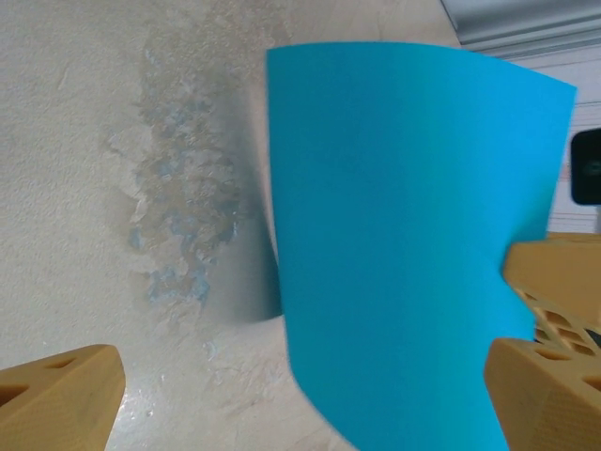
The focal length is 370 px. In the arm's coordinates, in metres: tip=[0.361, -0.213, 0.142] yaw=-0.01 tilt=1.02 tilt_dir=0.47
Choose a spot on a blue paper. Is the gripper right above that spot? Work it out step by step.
Blue paper: at (416, 154)
Spot straight below the gripper: (72, 289)
Offset right in the picture ≈ 0.074 m
Offset up in the picture ≈ 0.060 m
Picture right, in the arm's axes = (cos(yaw), sin(yaw)) = (cos(-0.01), sin(-0.01)) = (1.000, -0.010)
Picture up, in the arm's axes = (-sin(yaw), cos(yaw)) = (0.010, 1.000)
Move = offset right × picture right + offset up × picture up = 0.074 × (1.000, -0.010) + 0.060 × (0.010, 1.000) = (0.075, 0.059) m
Goal = tip + move = (0.361, -0.213) + (0.075, 0.059) = (0.436, -0.154) m
Length of the move = √(0.075² + 0.059²) = 0.095 m
Lined up (within 0.02 m)? 0.095 ≥ 0.02, so no
